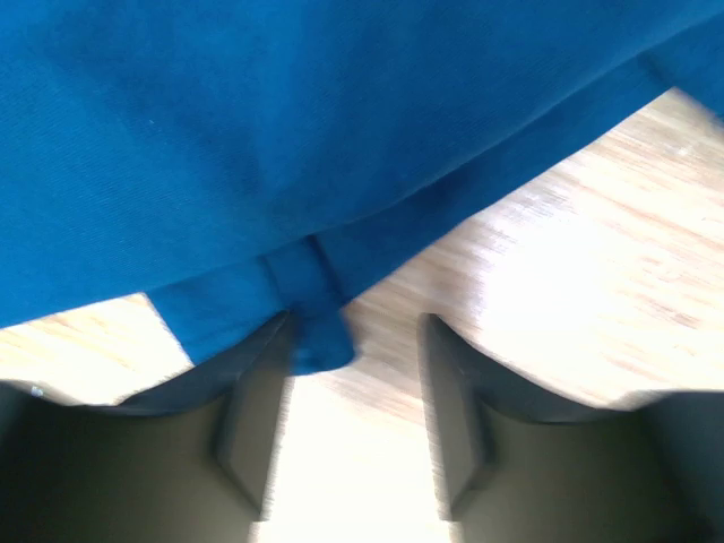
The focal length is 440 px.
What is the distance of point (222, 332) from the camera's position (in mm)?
151

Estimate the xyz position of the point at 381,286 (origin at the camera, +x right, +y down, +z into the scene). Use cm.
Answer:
(0.6, 0.5, 14.6)

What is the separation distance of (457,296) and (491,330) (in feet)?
0.055

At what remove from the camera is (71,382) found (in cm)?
17.4

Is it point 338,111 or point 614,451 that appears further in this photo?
point 338,111

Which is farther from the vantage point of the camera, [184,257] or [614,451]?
[184,257]

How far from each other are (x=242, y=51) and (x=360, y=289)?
0.076m

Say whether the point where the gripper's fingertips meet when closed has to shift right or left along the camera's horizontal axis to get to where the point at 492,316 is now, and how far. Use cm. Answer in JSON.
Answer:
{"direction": "right", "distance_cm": 4.5}

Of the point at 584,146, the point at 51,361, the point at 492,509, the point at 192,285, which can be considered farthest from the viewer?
the point at 51,361

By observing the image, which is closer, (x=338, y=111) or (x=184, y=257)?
(x=338, y=111)

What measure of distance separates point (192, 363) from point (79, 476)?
12.0 centimetres

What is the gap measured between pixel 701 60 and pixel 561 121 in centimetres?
3.4

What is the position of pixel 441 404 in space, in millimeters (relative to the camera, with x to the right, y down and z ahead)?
(19, 33, 109)

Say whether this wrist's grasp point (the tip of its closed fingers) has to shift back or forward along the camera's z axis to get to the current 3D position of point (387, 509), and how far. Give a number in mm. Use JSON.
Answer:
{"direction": "forward", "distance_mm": 27}

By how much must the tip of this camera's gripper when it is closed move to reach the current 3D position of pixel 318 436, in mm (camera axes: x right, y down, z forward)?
(-14, 45, 19)

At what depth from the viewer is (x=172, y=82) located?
4.37 inches

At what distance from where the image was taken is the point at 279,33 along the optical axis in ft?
0.350

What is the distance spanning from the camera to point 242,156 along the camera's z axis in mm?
112

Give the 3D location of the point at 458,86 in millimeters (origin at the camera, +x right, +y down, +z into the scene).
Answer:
(22, -43, 103)

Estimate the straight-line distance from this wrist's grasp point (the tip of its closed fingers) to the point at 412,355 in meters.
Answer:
0.023

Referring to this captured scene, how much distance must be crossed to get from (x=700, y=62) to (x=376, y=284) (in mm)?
105

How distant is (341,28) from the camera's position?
10.2 cm

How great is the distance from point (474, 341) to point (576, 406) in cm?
7.7

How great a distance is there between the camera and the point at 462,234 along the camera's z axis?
13.8cm

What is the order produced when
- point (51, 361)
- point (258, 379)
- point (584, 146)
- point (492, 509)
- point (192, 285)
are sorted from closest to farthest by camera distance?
point (492, 509) < point (258, 379) < point (584, 146) < point (192, 285) < point (51, 361)

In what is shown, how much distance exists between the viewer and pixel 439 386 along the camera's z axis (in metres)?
0.112

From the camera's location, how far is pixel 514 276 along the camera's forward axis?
0.140 metres
